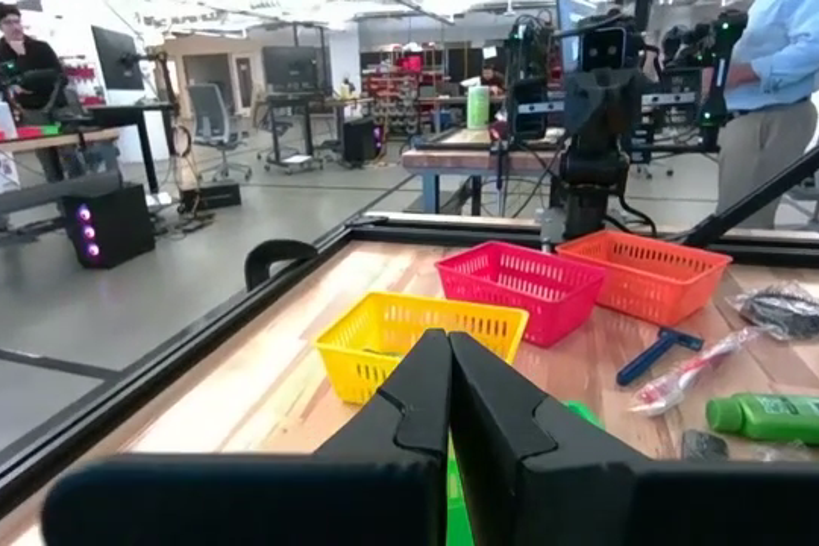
Which way should the red basket at (669, 290) be pushed to move it toward the middle of the photo, left or right?
(A) right
(B) left
B
If a grasp were aimed at the exact centre of this view, on which side of the gripper would the red basket at (669, 290) be, left or right?
(A) left
(B) right
B
